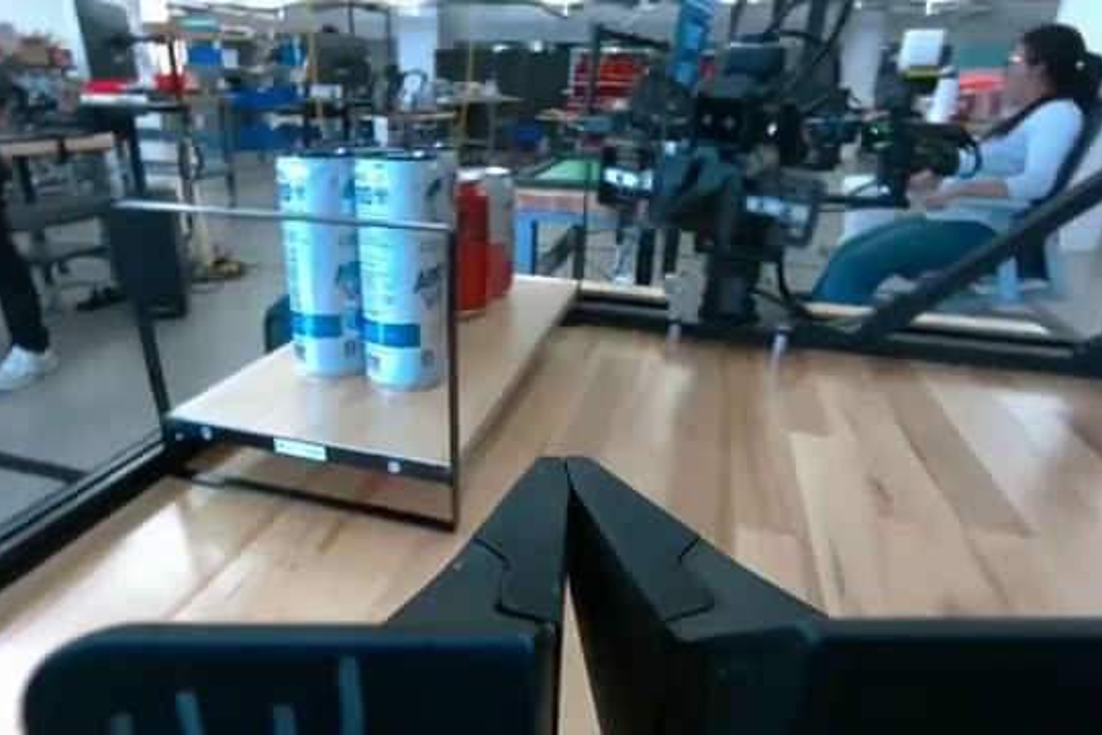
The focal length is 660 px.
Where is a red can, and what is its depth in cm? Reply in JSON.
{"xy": [498, 186], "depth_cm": 62.7}
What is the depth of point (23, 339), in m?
2.585
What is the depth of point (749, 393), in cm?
58.4
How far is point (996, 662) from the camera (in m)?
0.035
